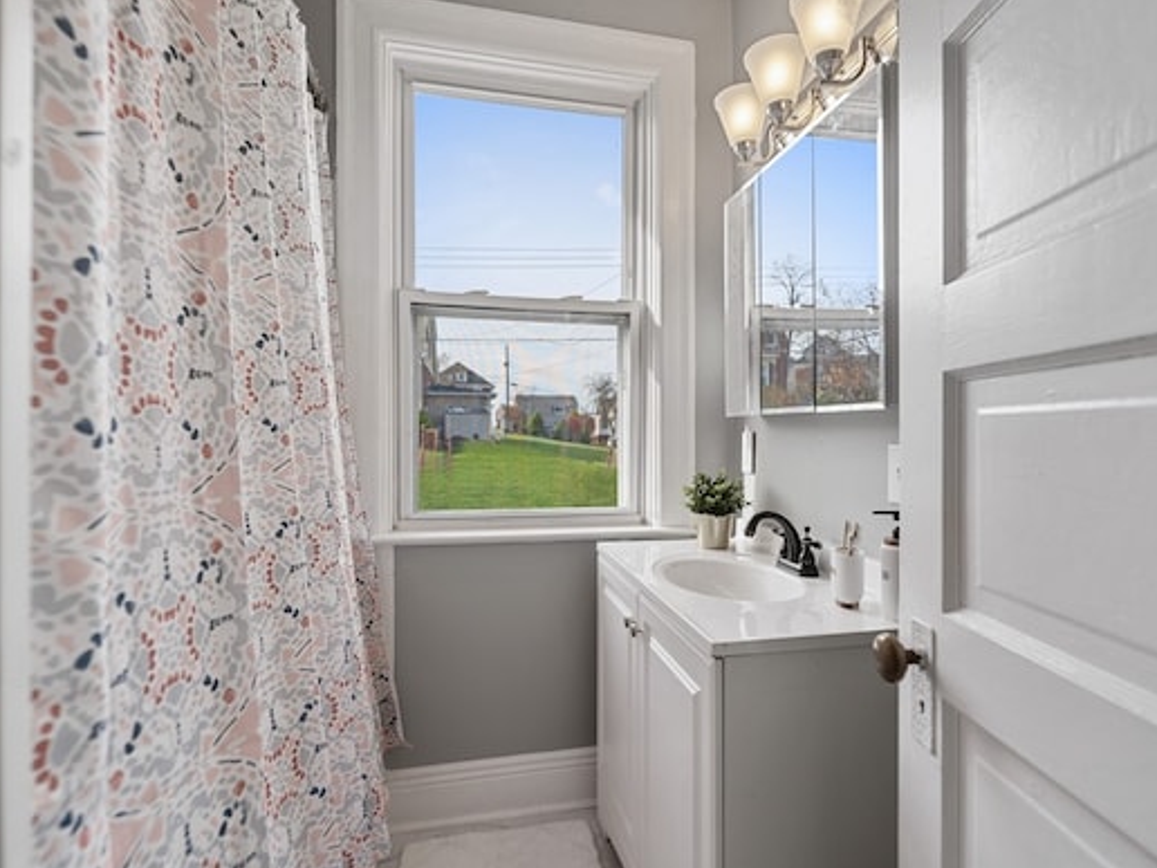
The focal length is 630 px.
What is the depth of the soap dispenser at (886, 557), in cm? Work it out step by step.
Opposite edges: (886, 509), (895, 620)
Real span ≈ 20.0 cm
Span in the image = √((895 - 886)² + (620 - 509)²) = 111 px
Distance from the camera = focal length × real span / span in the image = 630 × 20.0 / 111 = 113.5 cm
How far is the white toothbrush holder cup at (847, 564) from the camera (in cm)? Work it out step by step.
Opposite edges: (847, 520), (847, 609)
Real span ≈ 17.2 cm
Span in the image = 609 - 520 = 89 px
Distance from the camera = focal length × real span / span in the image = 630 × 17.2 / 89 = 121.8 cm
